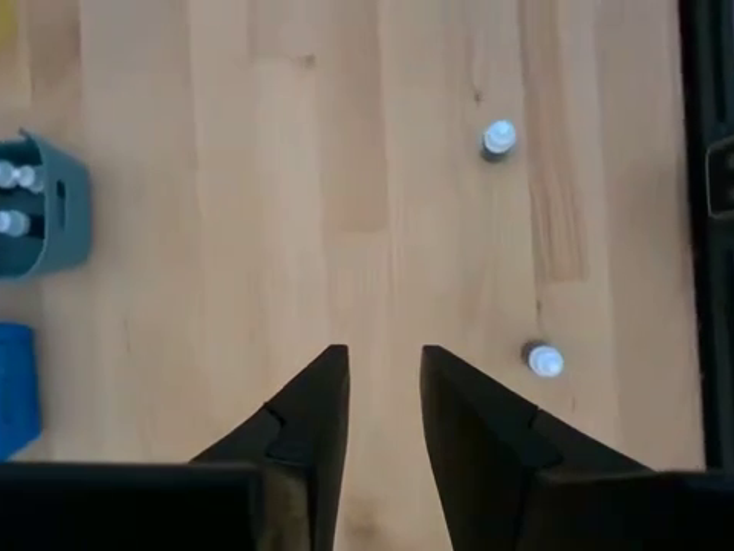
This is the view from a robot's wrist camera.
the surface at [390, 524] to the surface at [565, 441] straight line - 32.0 cm
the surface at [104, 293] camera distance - 37.4 cm
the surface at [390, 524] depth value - 34.7 cm
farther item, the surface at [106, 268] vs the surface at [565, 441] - the surface at [106, 268]
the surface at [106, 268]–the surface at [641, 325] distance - 38.5 cm
